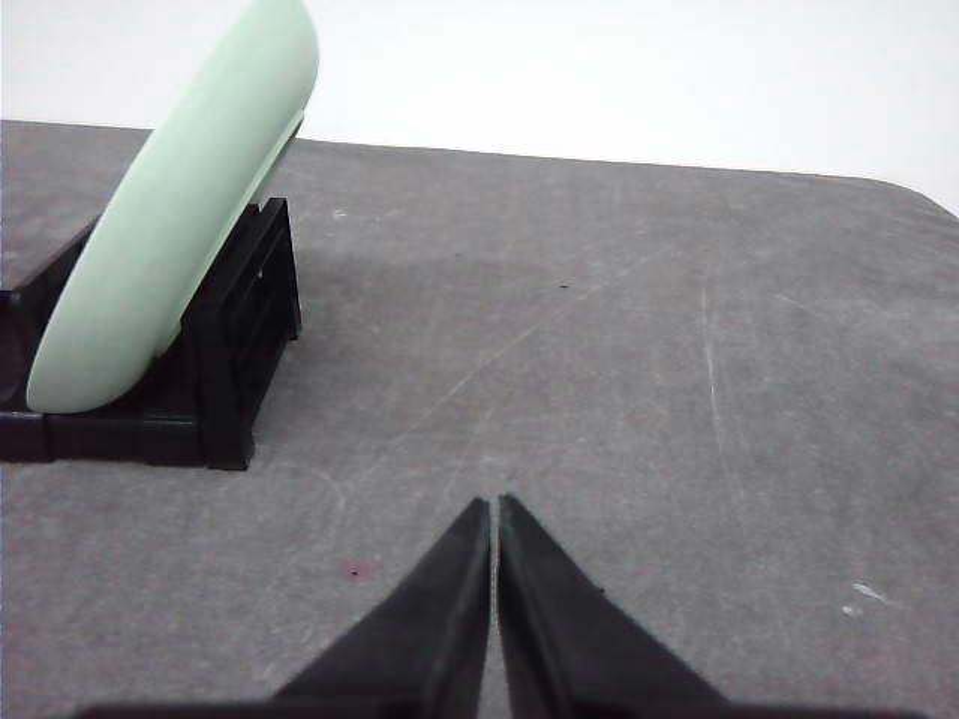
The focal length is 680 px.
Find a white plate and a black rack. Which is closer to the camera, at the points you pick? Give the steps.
White plate: pixel (198, 171), depth ≈ 20.8 cm
Black rack: pixel (191, 411), depth ≈ 28.3 cm
Compare the depths: 20.8 < 28.3
Answer: white plate
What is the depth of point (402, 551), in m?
0.26
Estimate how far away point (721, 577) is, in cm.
26.1
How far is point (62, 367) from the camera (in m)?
0.22
